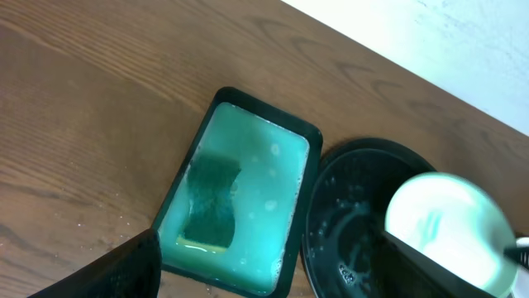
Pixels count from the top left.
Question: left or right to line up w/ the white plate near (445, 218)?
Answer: Right.

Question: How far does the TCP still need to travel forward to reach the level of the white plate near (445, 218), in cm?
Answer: 25.4 centimeters.

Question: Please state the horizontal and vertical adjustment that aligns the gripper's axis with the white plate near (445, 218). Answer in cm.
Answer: Right 27.7 centimeters, then down 20.5 centimeters.

